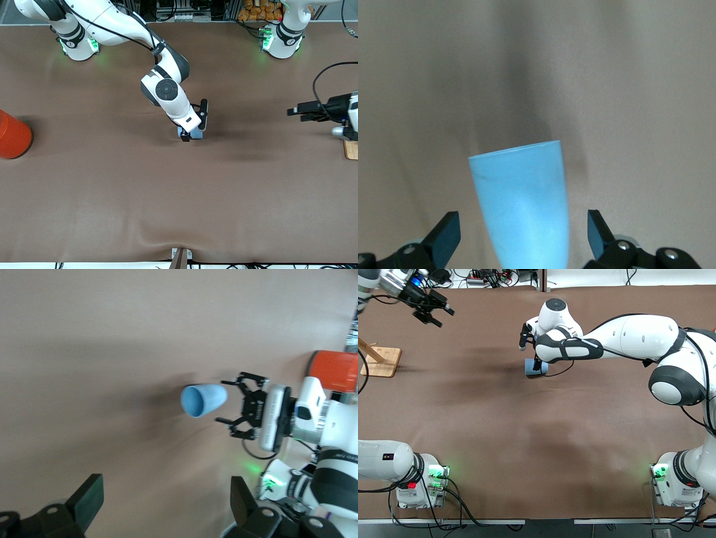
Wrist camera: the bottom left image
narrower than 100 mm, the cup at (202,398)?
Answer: yes
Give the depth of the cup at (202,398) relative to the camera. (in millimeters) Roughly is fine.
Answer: 532 mm
